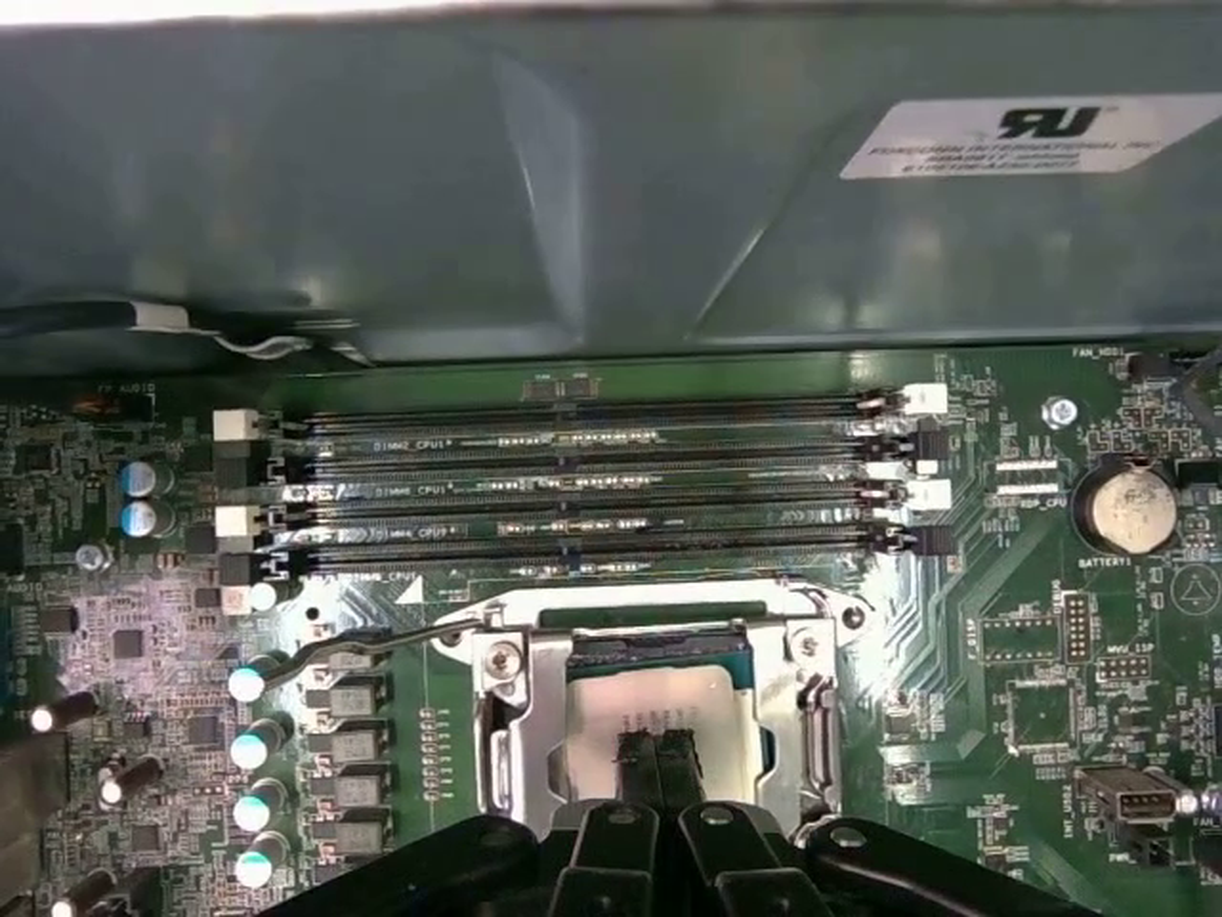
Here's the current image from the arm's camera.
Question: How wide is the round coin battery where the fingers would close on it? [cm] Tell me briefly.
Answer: Roughly 2 centimeters.

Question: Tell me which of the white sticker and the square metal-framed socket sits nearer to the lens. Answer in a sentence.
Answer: Pretty sure it's the white sticker.

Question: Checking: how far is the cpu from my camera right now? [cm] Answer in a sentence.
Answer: It's about 17 centimeters away.

